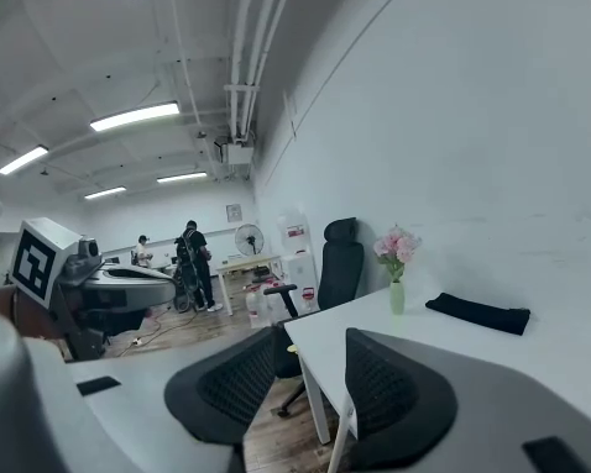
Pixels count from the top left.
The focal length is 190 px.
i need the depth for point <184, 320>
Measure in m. ~2.812 m
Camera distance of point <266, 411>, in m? ~0.968 m
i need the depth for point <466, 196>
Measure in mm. ~485 mm
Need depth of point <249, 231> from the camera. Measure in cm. ~487.5 cm
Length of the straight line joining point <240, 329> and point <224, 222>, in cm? ~356.7 cm
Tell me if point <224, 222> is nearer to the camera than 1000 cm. yes
